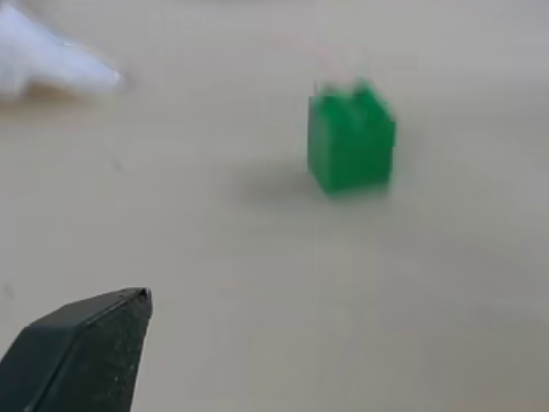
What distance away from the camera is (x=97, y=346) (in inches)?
3.08

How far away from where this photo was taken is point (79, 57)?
355 millimetres

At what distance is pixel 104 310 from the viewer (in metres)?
0.09

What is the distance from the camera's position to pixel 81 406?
71mm

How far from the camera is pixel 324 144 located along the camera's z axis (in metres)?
0.28

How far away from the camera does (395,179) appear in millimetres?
301

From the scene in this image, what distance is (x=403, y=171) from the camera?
30.5cm

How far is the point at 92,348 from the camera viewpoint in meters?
0.08

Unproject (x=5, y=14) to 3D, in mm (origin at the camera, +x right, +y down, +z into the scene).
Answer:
(-145, -103, 359)

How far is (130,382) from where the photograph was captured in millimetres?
93
